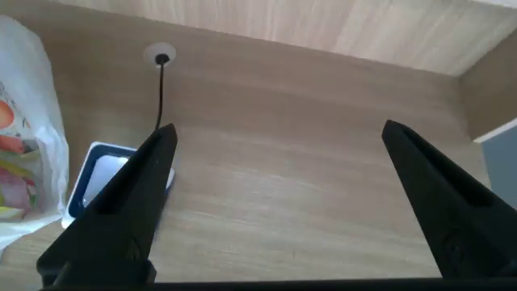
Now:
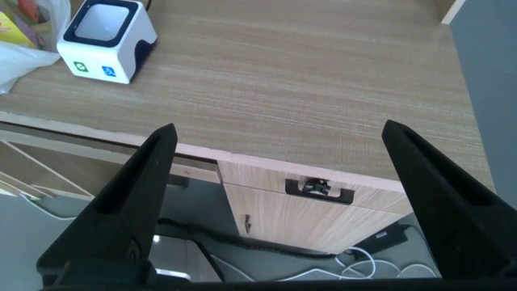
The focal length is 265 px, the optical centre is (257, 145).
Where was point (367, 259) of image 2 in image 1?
out of view
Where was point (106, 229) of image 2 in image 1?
on the gripper
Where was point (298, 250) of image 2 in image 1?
out of view
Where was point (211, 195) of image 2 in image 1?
hidden
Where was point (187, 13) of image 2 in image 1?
[206, 124]
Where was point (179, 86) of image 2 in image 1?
[207, 247]
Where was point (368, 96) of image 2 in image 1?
[407, 251]
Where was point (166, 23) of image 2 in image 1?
[183, 141]
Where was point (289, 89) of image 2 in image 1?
[327, 245]
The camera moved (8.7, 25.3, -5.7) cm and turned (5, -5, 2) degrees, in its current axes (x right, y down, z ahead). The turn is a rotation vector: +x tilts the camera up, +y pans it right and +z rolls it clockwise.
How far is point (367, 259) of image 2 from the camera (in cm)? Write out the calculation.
In image 1: out of view, so can't triangulate
Depth by eye: about 95.2 cm
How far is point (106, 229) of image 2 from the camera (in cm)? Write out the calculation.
In image 1: it moves with the camera, so can't triangulate
Depth by eye: about 7.2 cm
